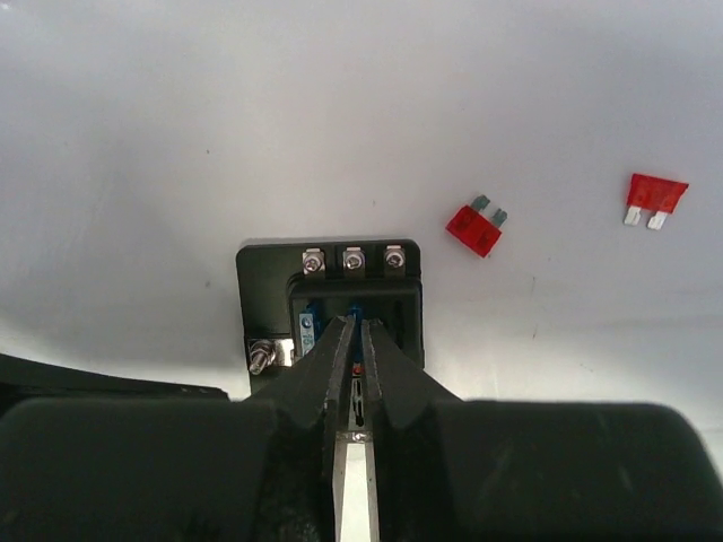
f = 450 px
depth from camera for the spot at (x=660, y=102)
~0.158 meters.
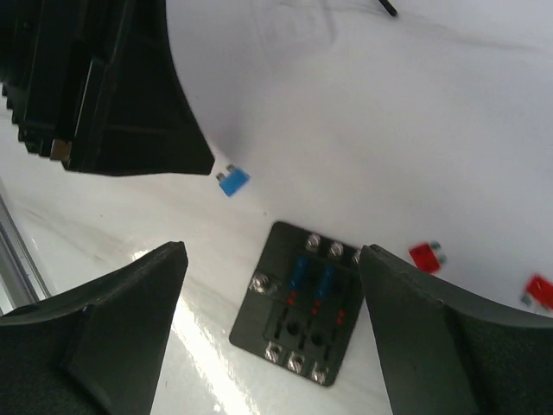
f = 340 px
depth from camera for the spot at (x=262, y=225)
~0.232 meters.
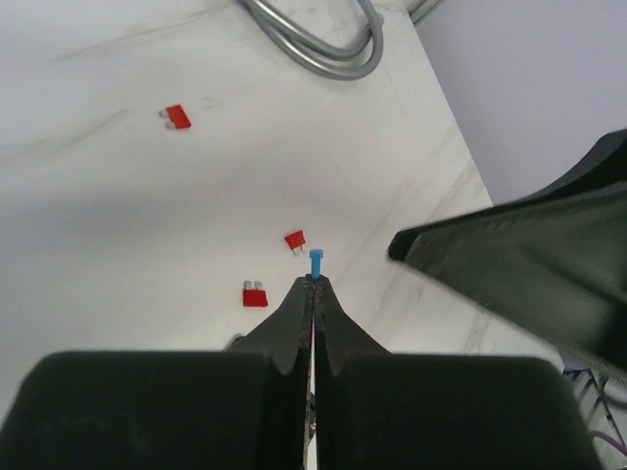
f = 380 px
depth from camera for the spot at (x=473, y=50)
~0.663 meters.
